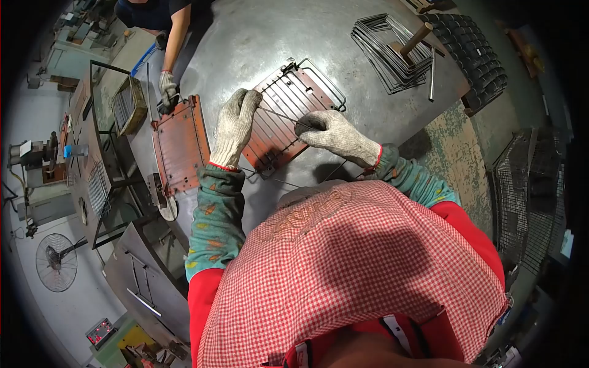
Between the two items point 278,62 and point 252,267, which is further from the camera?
point 278,62

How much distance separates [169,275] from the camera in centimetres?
54.9

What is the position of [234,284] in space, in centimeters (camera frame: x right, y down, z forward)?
(-6.7, 11.6, 19.8)

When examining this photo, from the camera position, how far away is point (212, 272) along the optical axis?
0.824 feet

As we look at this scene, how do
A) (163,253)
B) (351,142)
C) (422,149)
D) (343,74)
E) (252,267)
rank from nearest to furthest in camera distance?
(252,267) → (351,142) → (343,74) → (422,149) → (163,253)

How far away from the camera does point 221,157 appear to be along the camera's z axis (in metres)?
0.299

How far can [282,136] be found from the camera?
53.1 centimetres

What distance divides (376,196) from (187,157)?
589 mm

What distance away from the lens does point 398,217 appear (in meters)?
0.187

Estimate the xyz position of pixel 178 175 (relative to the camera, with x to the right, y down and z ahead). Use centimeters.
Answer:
(-40.0, -4.1, 59.0)

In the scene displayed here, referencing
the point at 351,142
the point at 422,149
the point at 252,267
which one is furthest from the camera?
the point at 422,149

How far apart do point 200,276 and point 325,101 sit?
1.716 feet

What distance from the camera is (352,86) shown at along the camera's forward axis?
498mm

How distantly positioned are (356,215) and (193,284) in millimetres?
258

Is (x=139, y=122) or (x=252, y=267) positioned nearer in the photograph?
(x=252, y=267)

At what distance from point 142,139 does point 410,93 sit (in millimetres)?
1040

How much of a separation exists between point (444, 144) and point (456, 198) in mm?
1266

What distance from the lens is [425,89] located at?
1.517ft

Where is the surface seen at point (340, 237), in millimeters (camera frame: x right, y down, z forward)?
(53, 53, 188)

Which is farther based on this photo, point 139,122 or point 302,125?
point 139,122

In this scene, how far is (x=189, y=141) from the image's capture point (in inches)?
22.28

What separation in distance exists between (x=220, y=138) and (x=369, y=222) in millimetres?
261

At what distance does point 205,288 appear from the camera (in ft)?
0.730
